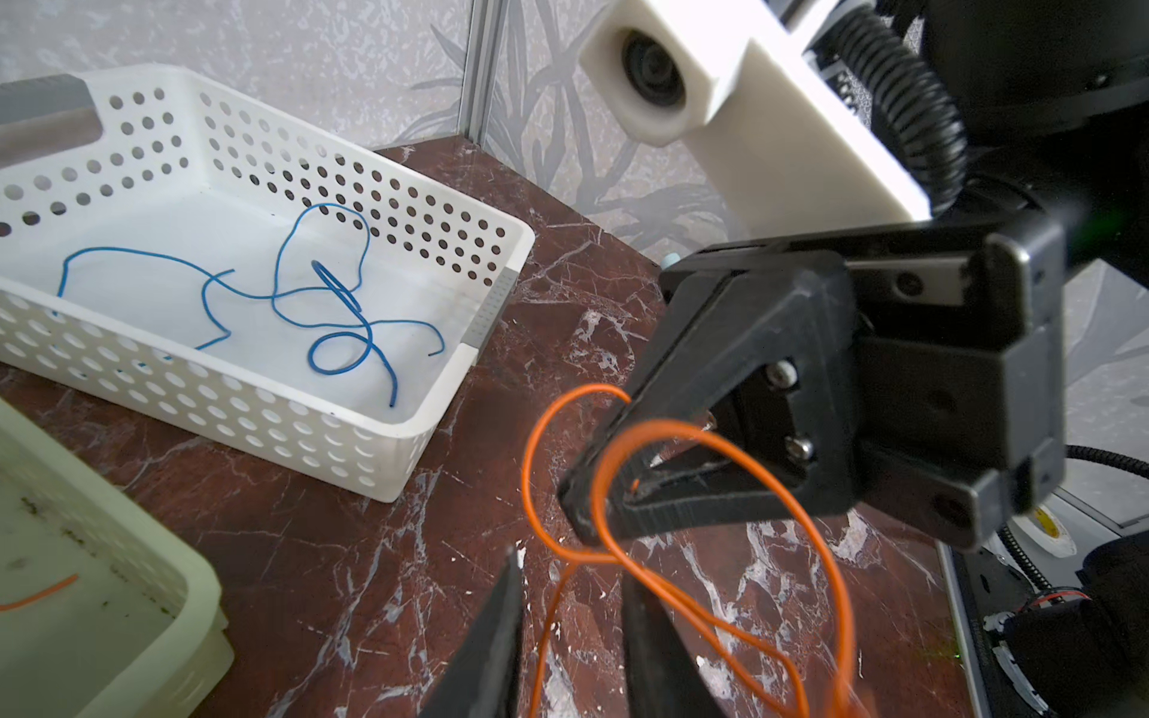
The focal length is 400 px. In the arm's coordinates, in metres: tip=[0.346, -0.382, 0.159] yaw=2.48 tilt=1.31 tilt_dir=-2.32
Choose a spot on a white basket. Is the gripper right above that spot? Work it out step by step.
White basket: pixel (197, 175)
Spot straight below the gripper: (469, 710)
Gap right in the picture ~ -0.284 m
Gap up in the picture ~ 0.309 m
Picture right, in the arm's axes = (cos(yaw), sin(yaw)) = (cos(2.48), sin(2.48)) = (-0.789, 0.614)
Picture up, in the arm's axes = (-sin(yaw), cos(yaw)) = (-0.614, -0.789)
Move = gap right * picture right + gap up * picture up = -0.284 * (-0.789, 0.614) + 0.309 * (-0.614, -0.789) = (0.034, -0.418) m
Goal = tip + move = (0.346, -0.382) + (0.034, -0.418) = (0.380, -0.800) m
Distance to move = sqrt(0.034**2 + (-0.418)**2) = 0.419 m
Lined up (within 0.02 m)? 0.419 >= 0.02, so no
